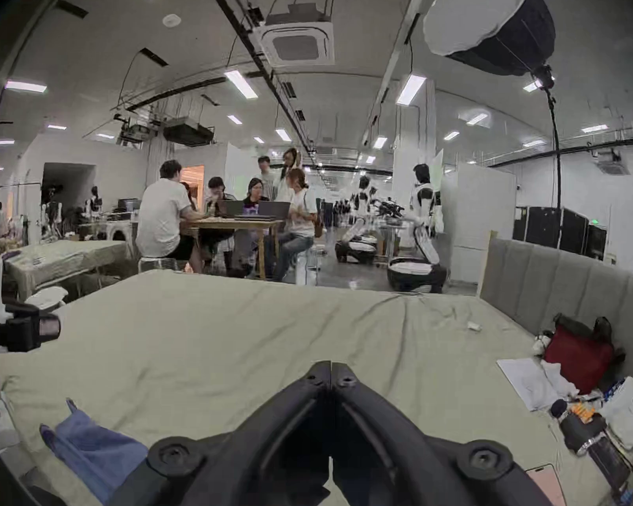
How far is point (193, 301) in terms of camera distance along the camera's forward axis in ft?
2.69

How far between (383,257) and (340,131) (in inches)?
231.22

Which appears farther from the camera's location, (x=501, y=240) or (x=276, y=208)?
(x=276, y=208)

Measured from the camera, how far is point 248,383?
1.375ft

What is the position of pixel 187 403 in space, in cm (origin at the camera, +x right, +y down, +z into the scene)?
(-26.4, 29.1, 32.9)

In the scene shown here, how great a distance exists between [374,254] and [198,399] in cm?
362.2

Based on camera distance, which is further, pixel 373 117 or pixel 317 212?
pixel 373 117

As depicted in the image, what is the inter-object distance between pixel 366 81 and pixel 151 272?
697.2cm

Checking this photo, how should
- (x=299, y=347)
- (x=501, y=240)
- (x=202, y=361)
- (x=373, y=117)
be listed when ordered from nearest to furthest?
(x=202, y=361), (x=299, y=347), (x=501, y=240), (x=373, y=117)

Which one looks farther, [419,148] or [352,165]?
[352,165]

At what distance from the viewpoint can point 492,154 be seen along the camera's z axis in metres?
6.09

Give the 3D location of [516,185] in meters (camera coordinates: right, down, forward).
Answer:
(2.827, -1.031, 2.254)

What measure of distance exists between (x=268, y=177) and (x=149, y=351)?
3212mm

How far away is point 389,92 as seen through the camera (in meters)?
5.34

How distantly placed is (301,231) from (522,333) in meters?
2.17

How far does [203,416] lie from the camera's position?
30.8 centimetres

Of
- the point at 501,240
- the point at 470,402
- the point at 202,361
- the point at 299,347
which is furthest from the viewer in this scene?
the point at 501,240

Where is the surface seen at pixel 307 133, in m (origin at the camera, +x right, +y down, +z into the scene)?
(-0.435, -4.682, 8.016)

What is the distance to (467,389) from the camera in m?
0.38

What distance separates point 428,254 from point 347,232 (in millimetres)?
1691

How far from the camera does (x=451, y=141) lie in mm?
6140

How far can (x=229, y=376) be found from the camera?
1.425 ft

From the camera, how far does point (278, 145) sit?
7637 millimetres
